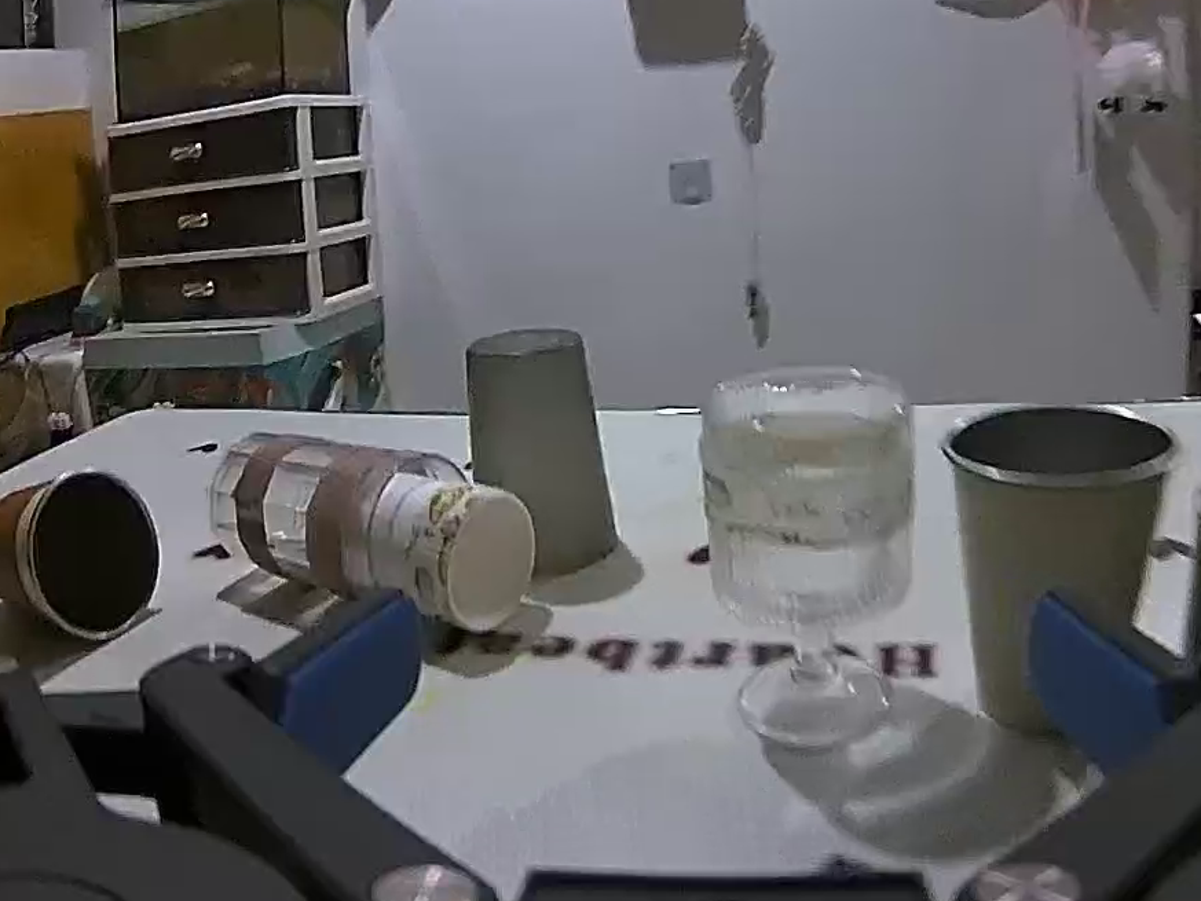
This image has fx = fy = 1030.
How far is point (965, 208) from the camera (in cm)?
129.7
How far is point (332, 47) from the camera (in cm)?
132.2
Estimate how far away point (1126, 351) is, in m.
1.304
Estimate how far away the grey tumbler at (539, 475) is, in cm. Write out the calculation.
Physical size ≈ 12.6 cm
Opposite edges: (515, 330), (556, 574)
Size in pixels = √((556 − 515)² + (574 − 330)²) = 247 px
Depth = focal length × physical size / size in pixels = 1030 × 12.6 / 247 = 52.5 cm
